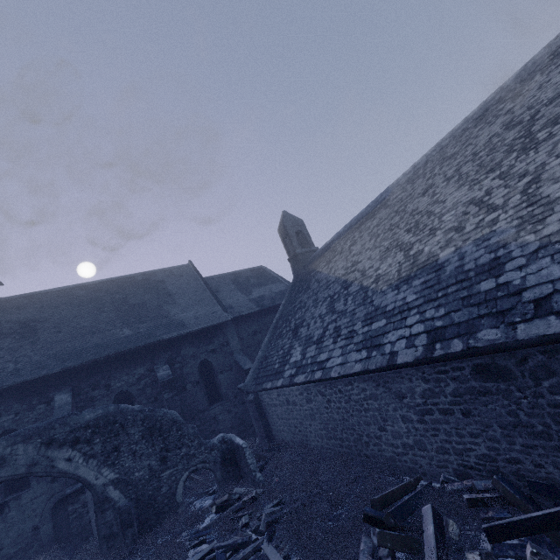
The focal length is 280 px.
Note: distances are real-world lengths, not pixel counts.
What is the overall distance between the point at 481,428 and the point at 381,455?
3.28 metres

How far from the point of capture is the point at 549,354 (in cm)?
417

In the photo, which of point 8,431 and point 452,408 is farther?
point 8,431

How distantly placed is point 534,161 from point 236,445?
12.0m

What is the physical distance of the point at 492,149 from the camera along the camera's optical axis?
7.65 m

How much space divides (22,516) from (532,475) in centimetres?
1714

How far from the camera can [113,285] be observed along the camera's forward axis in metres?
19.3

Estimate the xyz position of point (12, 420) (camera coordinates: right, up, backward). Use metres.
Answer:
(-11.64, -6.12, -12.20)

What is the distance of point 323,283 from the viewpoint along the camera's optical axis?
13641mm

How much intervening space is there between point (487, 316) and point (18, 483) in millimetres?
18004

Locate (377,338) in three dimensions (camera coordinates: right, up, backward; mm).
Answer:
(2606, -1555, -7480)

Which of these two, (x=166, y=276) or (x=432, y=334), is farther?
(x=166, y=276)

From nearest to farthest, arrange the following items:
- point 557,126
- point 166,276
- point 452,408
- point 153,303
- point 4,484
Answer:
1. point 452,408
2. point 557,126
3. point 4,484
4. point 153,303
5. point 166,276

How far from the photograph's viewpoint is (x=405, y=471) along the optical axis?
7.03 m

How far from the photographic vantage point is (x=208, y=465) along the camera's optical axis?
1052cm

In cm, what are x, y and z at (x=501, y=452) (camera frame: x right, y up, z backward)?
(397, -310, -502)

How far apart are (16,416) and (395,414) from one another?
1563 centimetres

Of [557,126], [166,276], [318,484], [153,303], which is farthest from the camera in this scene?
[166,276]

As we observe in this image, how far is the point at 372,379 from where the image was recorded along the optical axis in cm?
734

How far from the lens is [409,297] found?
7.23m

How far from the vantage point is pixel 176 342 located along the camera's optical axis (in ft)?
53.2

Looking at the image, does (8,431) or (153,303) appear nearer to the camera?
(8,431)

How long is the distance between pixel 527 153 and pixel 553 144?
0.54 m
